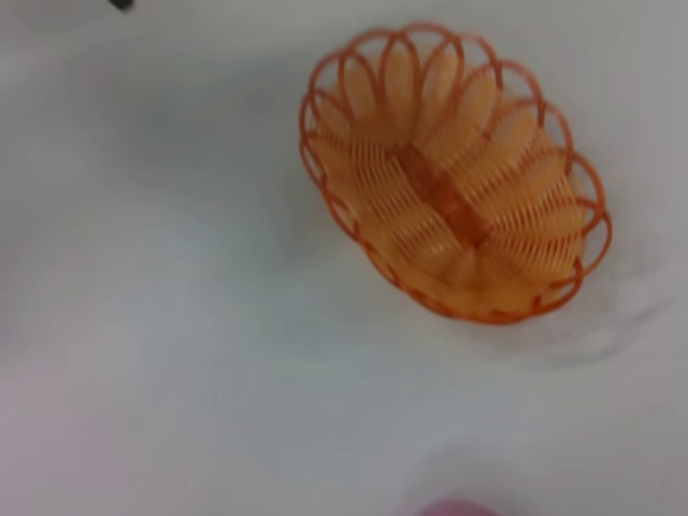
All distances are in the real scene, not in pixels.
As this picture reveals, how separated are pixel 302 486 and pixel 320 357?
0.207 feet

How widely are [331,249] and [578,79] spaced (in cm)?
17.6

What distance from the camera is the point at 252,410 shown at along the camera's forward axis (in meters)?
0.331

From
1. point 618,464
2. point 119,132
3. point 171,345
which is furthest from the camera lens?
point 119,132

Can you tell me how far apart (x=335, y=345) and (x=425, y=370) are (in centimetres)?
4.8

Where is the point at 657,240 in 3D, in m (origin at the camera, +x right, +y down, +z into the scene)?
(0.160, -0.010, 0.344)

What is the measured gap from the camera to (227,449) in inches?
12.80

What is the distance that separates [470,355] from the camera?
1.087 feet

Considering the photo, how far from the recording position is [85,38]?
1.402 ft

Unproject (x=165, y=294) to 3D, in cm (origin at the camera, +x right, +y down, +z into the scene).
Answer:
(-10.2, 1.9, 35.8)

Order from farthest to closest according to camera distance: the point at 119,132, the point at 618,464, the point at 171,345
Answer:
1. the point at 119,132
2. the point at 171,345
3. the point at 618,464

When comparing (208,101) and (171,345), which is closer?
(171,345)

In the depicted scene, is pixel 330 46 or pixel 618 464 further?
pixel 330 46

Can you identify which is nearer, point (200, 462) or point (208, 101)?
point (200, 462)

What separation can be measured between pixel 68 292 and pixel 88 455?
0.090 m

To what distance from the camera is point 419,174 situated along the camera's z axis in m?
0.364

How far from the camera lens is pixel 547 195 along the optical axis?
13.20 inches

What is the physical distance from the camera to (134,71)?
41.4 cm

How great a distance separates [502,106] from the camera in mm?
348

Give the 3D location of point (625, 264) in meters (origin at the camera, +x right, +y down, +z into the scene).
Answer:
(0.142, 0.003, 0.341)

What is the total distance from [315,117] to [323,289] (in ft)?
0.308

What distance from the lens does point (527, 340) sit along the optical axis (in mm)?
332

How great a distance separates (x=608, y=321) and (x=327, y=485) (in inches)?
6.38
